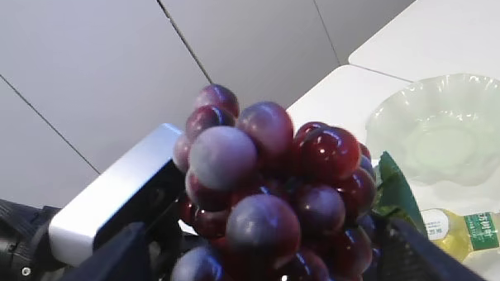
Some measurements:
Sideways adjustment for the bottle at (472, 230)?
right by 247mm
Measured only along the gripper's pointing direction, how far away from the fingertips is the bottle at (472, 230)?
284mm
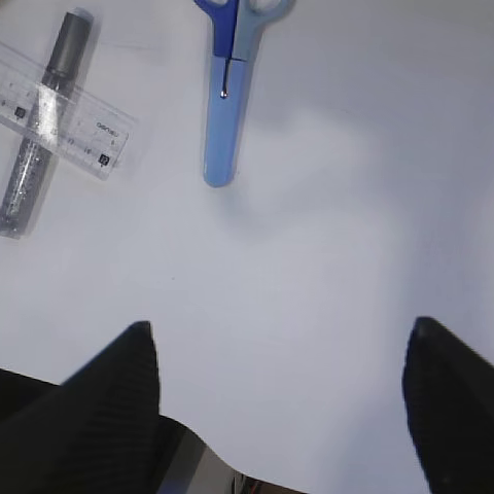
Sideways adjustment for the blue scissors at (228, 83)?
left by 23mm
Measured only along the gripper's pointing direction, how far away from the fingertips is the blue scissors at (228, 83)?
179mm
